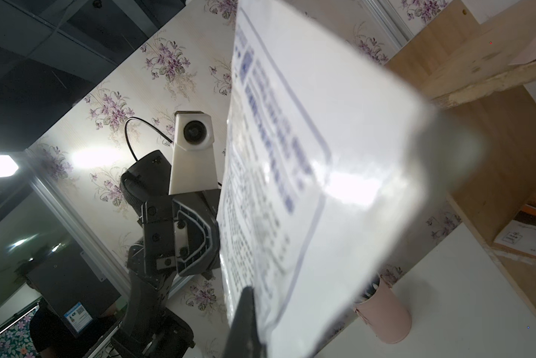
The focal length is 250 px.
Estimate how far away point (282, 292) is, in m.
0.072
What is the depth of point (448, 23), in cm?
35.9
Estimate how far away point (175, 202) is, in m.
0.233
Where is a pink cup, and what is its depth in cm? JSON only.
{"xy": [382, 311], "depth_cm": 54.9}
